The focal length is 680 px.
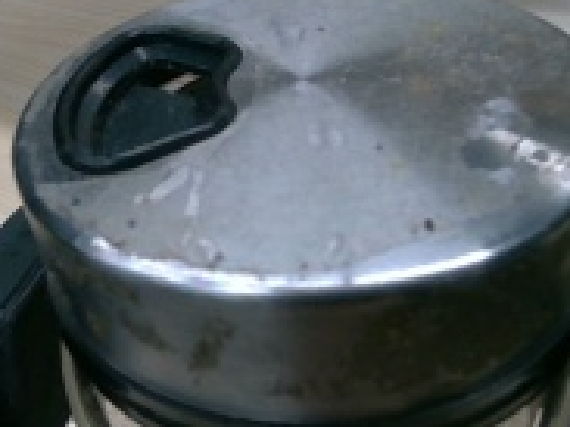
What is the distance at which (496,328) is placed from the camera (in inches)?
1.84

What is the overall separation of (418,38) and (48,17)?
1.186 feet

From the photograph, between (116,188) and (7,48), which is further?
(7,48)

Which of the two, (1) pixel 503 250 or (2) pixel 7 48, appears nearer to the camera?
(1) pixel 503 250

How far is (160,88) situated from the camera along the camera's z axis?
0.057 m

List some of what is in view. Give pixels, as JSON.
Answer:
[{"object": "clear jar", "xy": [319, 278]}]

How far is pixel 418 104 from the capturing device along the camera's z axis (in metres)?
0.050

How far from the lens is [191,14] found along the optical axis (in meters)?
0.063

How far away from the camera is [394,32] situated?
58mm

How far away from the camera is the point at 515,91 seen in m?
0.051

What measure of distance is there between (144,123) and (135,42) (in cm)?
1.1

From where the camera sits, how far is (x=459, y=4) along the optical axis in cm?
6.1

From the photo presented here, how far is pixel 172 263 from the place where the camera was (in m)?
0.042

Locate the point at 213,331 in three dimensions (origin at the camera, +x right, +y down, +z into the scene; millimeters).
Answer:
(-5, 7, 43)

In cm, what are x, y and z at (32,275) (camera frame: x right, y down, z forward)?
(-2.6, 0.6, 6.9)

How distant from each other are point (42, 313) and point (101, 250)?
0.103 feet

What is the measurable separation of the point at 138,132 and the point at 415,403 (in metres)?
0.028
